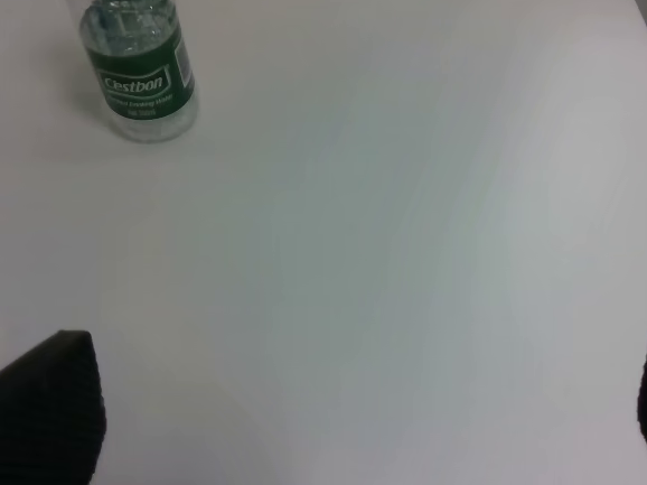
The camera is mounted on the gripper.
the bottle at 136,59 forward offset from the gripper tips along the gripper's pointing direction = 29 centimeters.
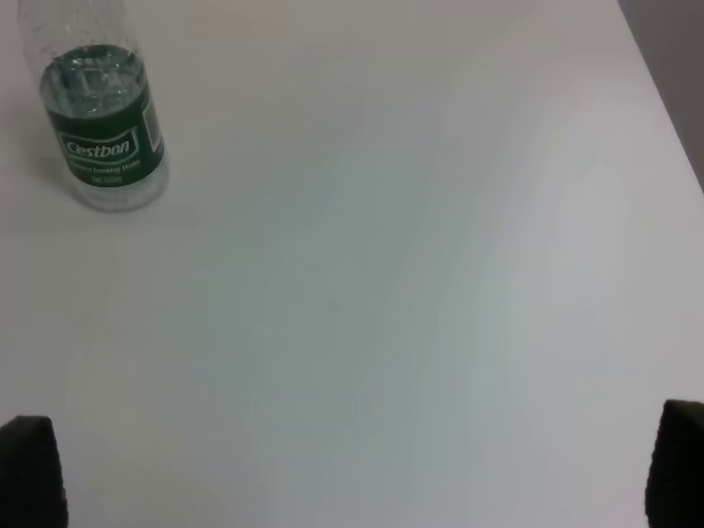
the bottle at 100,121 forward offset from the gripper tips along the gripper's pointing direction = 29 centimeters.
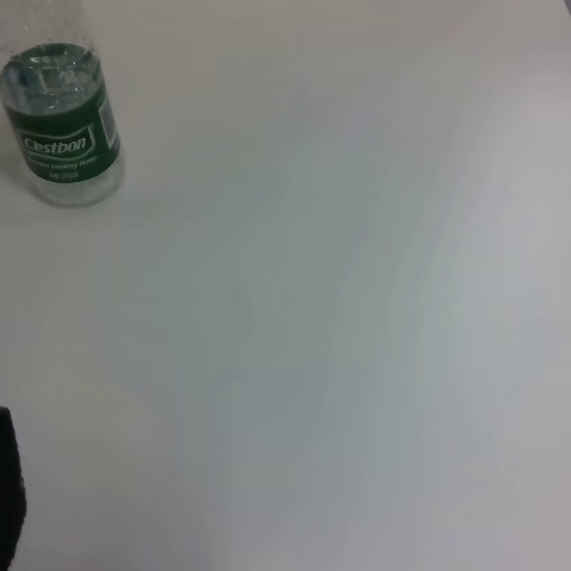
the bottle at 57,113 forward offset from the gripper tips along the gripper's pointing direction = 29 centimeters.
